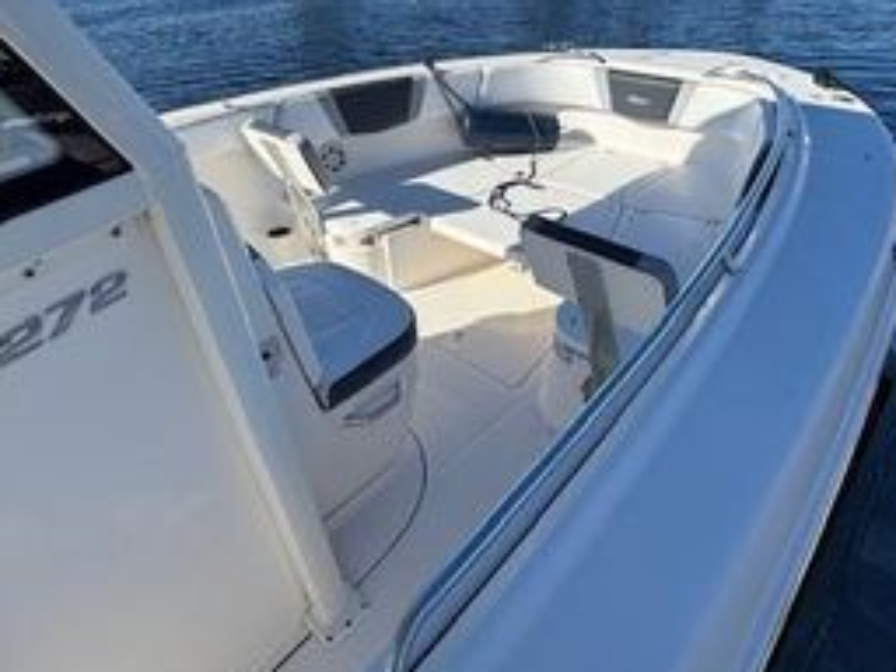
Give me a length estimate for the boat seat backrest at pixel (600, 285). (in m) Leave out the unit.
=> 0.49
Tell me the distance between the camera and the boat seat backrest at pixel (600, 285). (in m) Leave out the unit.
=> 2.69
